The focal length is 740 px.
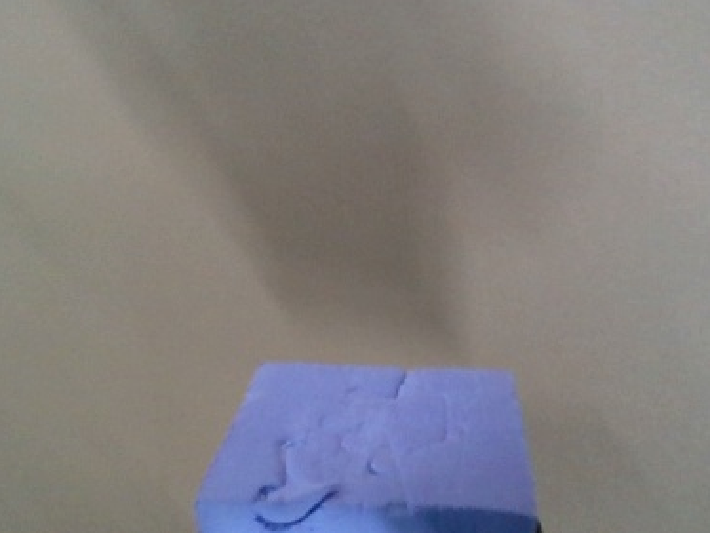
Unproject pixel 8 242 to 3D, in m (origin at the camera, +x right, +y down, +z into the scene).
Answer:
(-0.147, -0.010, 0.327)

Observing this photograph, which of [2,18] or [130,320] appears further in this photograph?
[130,320]

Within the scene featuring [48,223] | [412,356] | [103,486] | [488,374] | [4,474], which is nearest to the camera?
[488,374]

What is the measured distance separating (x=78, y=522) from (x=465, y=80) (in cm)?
29.6

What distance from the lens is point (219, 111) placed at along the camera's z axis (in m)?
0.266

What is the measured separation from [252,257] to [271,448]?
145 mm

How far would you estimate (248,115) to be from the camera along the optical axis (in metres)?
0.262

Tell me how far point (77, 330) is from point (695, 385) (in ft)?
0.829

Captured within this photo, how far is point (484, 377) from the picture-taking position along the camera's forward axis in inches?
6.68

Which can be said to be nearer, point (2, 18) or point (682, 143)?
point (682, 143)

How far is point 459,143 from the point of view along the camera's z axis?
0.236 metres

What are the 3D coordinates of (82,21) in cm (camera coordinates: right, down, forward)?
(-9.6, -8.7, 27.4)

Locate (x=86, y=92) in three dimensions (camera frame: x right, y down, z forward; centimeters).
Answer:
(-9.8, -6.4, 28.4)

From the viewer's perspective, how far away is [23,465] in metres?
0.379

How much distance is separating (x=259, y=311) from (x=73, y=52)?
4.57 inches

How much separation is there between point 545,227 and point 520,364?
5.2 cm

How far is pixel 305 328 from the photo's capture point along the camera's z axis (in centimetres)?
28.5

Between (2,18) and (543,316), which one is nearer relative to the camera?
(543,316)

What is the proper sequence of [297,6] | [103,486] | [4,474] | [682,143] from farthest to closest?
[4,474] > [103,486] > [297,6] > [682,143]

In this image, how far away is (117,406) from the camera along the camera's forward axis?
1.112ft

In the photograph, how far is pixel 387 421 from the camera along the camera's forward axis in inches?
6.00

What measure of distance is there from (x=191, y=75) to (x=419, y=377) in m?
0.151

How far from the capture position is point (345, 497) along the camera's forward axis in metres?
0.128
